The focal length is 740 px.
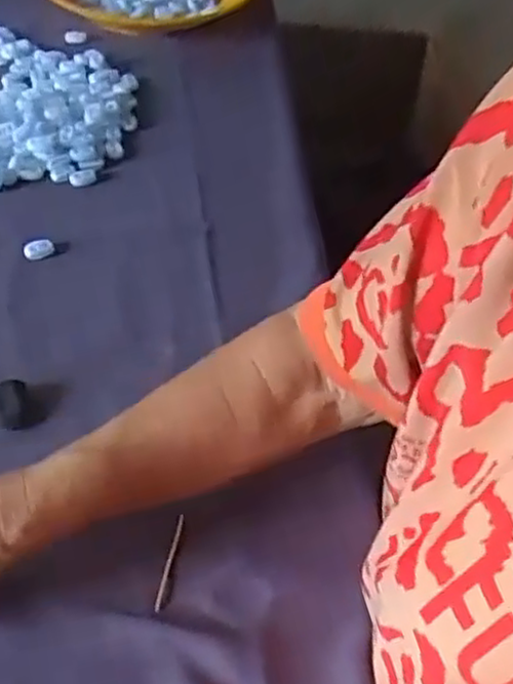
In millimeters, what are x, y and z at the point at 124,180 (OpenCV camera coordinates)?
(-112, -134, 627)

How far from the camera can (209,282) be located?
54.7 cm

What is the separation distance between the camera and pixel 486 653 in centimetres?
25.4

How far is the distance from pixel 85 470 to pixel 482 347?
0.593ft

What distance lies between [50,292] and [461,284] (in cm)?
34.4

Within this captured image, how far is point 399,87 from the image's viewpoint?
1179mm

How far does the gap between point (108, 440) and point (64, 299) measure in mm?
211

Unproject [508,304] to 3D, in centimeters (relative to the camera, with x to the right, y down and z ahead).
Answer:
(8.7, -1.2, 27.3)

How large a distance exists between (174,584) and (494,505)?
19.7cm

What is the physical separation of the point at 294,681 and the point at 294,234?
1.375 ft

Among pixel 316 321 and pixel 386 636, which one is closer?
pixel 386 636

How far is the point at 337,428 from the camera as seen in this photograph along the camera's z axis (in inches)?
15.87

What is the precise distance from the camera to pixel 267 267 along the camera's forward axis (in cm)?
68.3

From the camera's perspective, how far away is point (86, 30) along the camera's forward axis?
0.776 meters

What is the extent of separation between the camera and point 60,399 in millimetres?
448

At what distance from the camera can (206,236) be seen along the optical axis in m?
0.587

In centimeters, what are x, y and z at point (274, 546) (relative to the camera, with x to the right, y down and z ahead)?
(0.9, 11.3, 40.6)

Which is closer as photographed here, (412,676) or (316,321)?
(412,676)

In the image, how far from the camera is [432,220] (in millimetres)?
294

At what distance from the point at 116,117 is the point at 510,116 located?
1.573 ft
